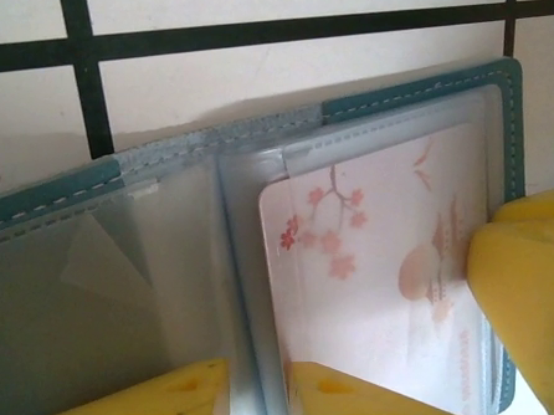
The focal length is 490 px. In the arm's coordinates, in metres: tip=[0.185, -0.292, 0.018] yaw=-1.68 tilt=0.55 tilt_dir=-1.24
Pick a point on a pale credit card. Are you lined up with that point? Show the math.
Pale credit card: pixel (378, 265)
Spot straight below the gripper: (257, 383)
Offset right in the picture ≈ 0.026 m
Offset up in the picture ≈ 0.020 m
Picture right, in the arm's axes = (cos(yaw), sin(yaw)) = (cos(-1.68), sin(-1.68)) = (-0.109, -0.994)
Picture up, in the arm's axes = (-sin(yaw), cos(yaw)) = (0.994, -0.109)
Move = offset right × picture right + offset up × picture up = 0.026 × (-0.109, -0.994) + 0.020 × (0.994, -0.109) = (0.017, -0.028) m
Goal = tip + move = (0.185, -0.292) + (0.017, -0.028) = (0.202, -0.320) m
Distance to move = √(0.017² + (-0.028)²) = 0.033 m
Lined up (within 0.02 m)? 0.033 ≥ 0.02, so no
